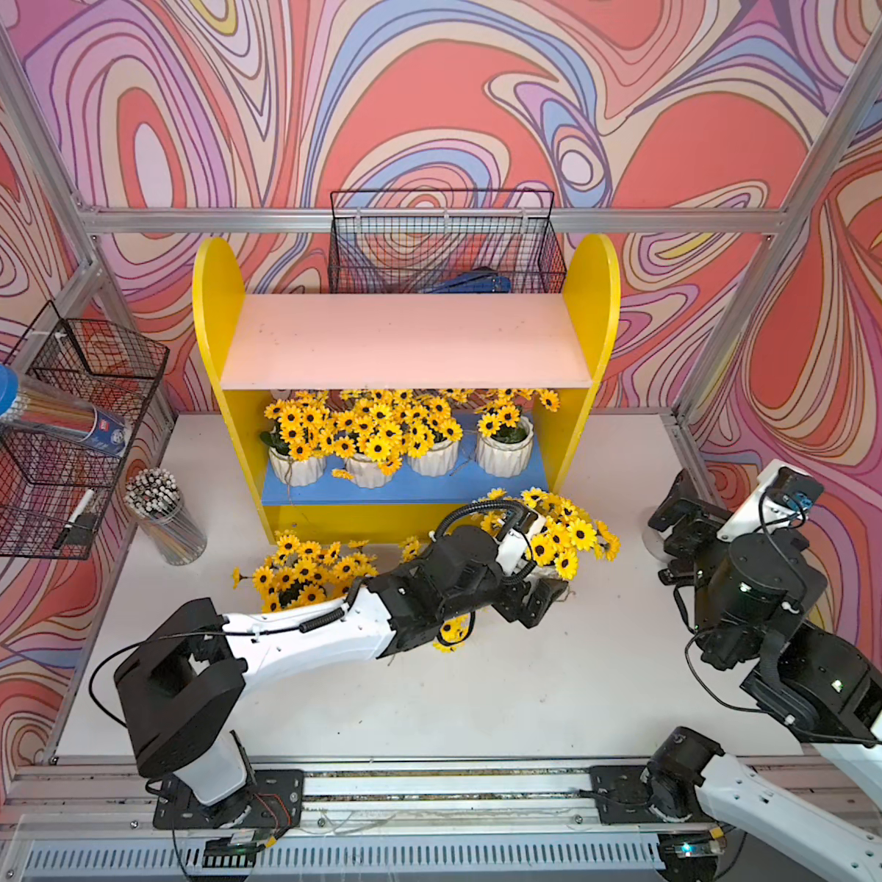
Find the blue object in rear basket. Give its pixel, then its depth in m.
(483, 281), 0.904 m
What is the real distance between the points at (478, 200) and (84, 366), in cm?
72.0
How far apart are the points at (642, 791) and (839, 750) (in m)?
0.393
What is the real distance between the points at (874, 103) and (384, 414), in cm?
83.0
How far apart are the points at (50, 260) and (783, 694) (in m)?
1.097
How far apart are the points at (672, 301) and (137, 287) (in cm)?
103.2
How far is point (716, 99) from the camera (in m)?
0.801
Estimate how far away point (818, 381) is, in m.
0.862
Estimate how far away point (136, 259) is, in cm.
97.4
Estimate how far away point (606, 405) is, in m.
1.267
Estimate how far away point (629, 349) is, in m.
1.150
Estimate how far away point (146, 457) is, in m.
1.177
